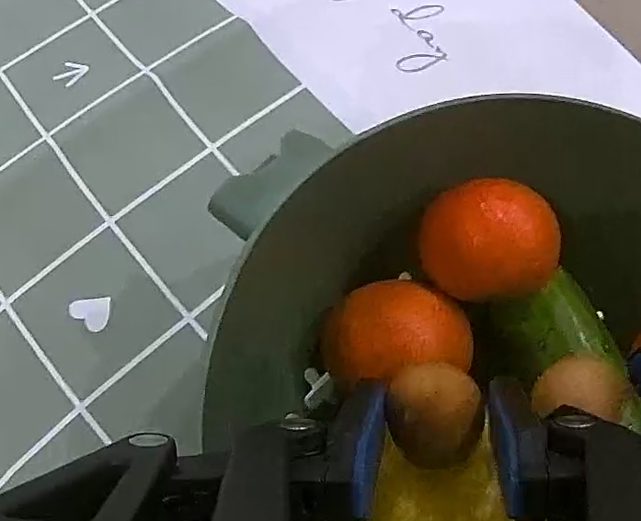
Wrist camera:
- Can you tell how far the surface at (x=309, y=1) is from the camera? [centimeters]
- Roughly 29.9 cm from the viewpoint.
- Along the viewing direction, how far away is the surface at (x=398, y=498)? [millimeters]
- I'd say 168 mm.
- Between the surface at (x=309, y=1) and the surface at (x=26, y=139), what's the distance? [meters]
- Looks like 0.140 m.
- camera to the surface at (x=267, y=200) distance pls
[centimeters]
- Around 16.6 cm.
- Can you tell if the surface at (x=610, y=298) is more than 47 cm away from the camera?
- No
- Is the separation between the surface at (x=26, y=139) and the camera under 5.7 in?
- No
